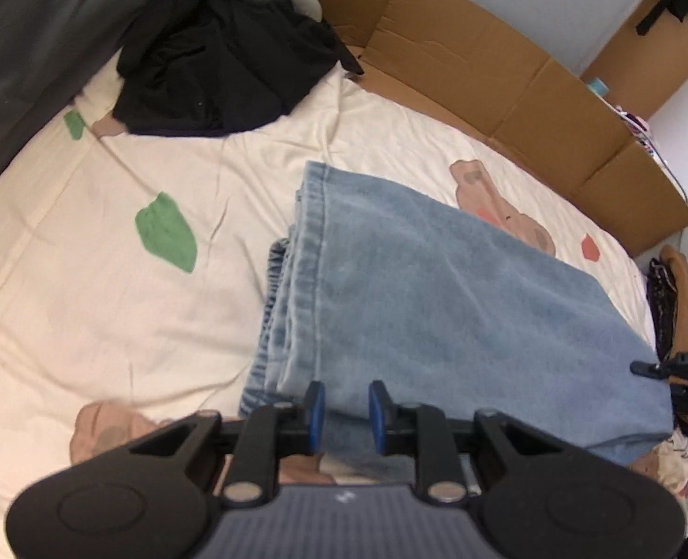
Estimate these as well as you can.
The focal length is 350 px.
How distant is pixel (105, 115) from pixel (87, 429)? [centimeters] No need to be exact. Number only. 35
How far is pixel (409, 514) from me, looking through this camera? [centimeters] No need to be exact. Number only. 5
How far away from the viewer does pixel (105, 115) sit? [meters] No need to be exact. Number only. 0.31
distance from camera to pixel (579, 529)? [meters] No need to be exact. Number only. 0.04
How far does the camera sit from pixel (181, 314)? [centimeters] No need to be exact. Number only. 25
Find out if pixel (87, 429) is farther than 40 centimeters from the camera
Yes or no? No
